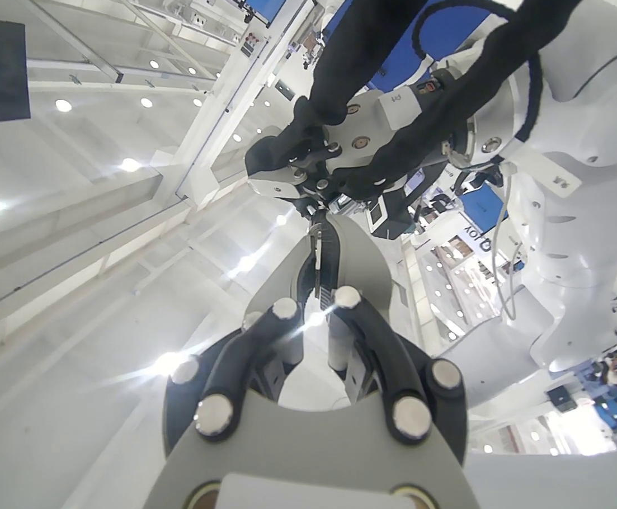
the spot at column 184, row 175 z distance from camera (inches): 222.7
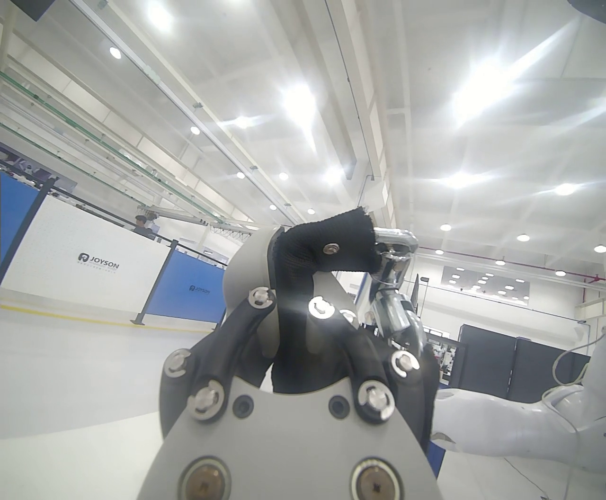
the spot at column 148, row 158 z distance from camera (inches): 265.4
